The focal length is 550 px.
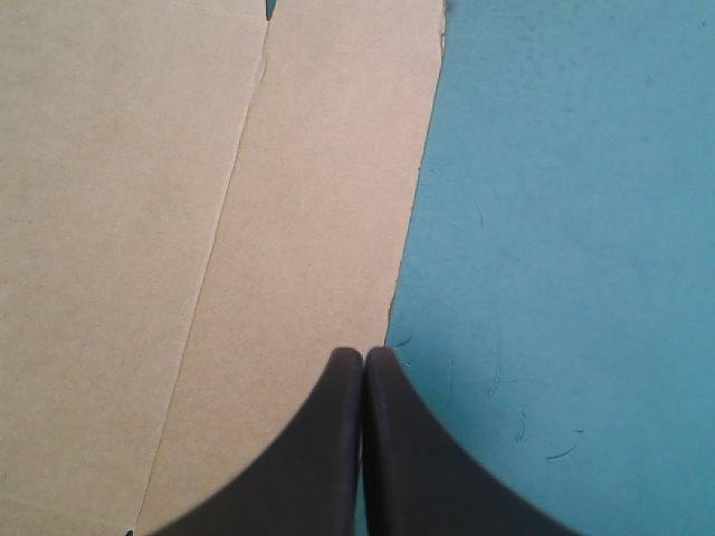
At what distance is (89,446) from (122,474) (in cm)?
2.2

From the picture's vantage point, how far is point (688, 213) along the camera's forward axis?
0.271 metres

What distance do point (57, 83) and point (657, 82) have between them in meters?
0.326

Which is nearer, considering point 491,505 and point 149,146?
point 491,505

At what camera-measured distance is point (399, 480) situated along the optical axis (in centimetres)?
7.1

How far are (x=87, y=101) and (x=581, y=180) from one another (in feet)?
0.888

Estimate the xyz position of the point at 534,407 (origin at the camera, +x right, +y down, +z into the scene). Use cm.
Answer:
(8.3, 7.7, 25.9)

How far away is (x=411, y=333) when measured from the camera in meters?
0.271

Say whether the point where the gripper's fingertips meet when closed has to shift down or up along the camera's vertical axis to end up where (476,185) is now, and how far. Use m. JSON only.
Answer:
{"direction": "up", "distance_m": 0.061}

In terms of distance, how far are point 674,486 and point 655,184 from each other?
0.459ft

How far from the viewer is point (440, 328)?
0.271m

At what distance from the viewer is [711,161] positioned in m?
0.275

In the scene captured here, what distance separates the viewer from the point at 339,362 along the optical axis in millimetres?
109

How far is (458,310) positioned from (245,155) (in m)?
0.140

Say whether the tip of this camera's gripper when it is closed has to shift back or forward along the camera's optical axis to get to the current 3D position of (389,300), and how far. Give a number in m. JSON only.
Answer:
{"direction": "forward", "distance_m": 0.154}

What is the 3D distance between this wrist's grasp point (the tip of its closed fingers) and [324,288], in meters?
0.159

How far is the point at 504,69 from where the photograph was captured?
0.295 metres

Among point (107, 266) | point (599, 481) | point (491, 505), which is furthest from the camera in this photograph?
point (107, 266)

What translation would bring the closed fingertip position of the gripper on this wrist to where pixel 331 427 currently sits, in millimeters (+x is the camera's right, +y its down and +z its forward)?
(-5, -3, -37)

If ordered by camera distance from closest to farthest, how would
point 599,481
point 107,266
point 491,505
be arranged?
point 491,505 → point 599,481 → point 107,266

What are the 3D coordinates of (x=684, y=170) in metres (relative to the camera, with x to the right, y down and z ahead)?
(0.162, -0.035, 0.275)

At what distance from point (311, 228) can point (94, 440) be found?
0.490 ft

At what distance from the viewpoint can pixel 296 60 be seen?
1.010ft

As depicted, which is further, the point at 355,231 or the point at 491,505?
the point at 355,231

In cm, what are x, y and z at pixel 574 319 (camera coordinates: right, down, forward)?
(10.5, 3.7, 26.6)

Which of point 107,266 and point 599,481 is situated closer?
point 599,481

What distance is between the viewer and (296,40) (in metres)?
0.311
